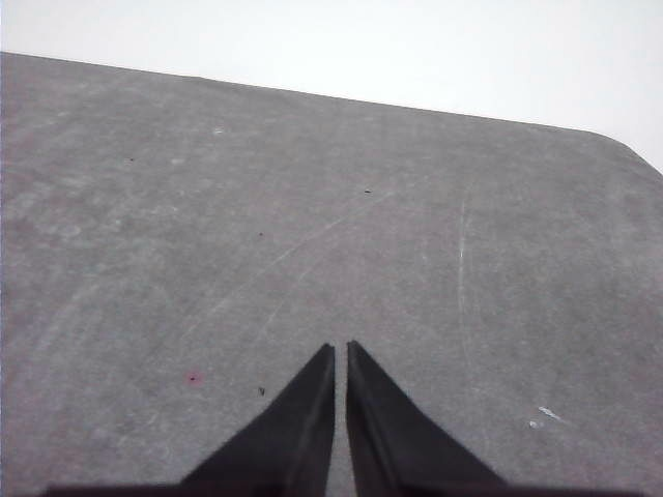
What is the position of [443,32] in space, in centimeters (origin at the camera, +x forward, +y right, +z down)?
(63.6, 14.0, -29.0)

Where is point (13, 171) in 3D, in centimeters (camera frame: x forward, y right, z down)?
(40.0, -27.8, -6.4)

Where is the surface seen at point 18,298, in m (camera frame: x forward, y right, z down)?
(0.279, -0.191, 0.031)

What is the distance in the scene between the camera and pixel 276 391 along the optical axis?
24.8cm

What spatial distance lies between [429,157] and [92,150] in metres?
0.353

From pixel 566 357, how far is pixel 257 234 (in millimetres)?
233

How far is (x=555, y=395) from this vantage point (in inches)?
10.64

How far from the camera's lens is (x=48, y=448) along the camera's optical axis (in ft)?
0.680

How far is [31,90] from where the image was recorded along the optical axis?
561 mm

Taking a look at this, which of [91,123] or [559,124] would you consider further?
[559,124]

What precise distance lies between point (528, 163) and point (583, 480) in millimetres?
421

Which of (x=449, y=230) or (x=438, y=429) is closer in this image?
(x=438, y=429)

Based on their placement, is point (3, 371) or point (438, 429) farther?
point (3, 371)

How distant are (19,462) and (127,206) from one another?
21.9 cm

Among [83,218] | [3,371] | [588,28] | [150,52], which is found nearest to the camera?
[3,371]

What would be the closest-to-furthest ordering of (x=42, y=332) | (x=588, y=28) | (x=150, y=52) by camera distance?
(x=42, y=332) → (x=588, y=28) → (x=150, y=52)

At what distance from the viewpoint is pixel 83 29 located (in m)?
0.656

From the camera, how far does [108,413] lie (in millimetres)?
225

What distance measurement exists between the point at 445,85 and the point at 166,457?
2.003 feet

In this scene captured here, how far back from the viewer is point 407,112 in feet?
2.228

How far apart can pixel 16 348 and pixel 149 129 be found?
31.7 cm

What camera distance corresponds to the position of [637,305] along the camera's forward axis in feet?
1.154

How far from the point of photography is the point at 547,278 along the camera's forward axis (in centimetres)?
36.8
